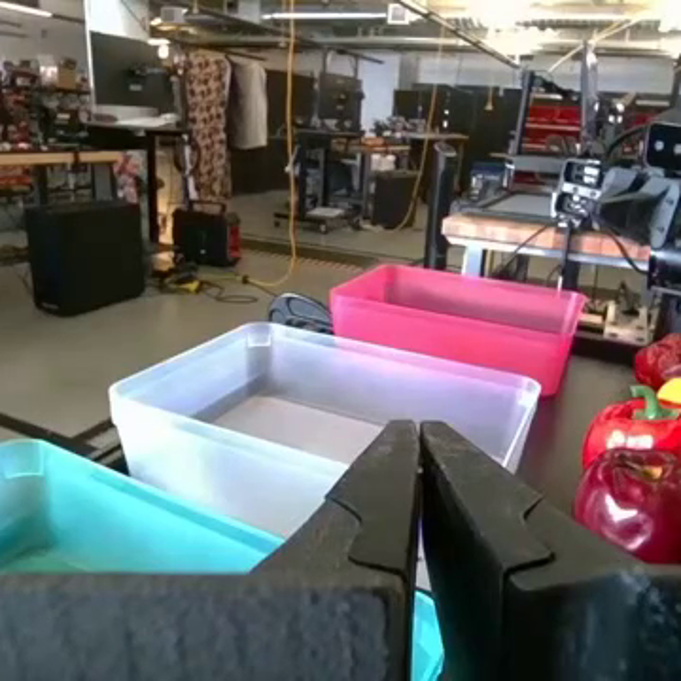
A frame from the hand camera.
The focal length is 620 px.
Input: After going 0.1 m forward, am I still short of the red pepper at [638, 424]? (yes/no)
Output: Yes.
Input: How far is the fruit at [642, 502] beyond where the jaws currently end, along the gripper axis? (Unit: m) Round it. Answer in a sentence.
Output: The remaining forward travel before the fingers are even with the fruit at [642, 502] is 0.20 m.
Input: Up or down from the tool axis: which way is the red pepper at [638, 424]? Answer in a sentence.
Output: For pointing at the red pepper at [638, 424], the required vertical shift in the gripper's own frame is down.
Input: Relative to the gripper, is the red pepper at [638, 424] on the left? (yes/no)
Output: No.
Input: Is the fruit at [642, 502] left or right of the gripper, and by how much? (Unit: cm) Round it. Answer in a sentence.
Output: Measured sideways from the fingers, the position of the fruit at [642, 502] is 14 cm right.
